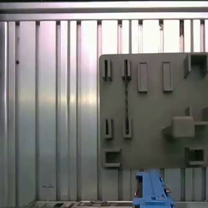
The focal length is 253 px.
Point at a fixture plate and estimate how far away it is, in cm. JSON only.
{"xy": [155, 109], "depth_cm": 47.6}
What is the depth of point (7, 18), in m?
0.487
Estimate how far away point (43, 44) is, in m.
0.486
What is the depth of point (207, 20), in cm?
48.6
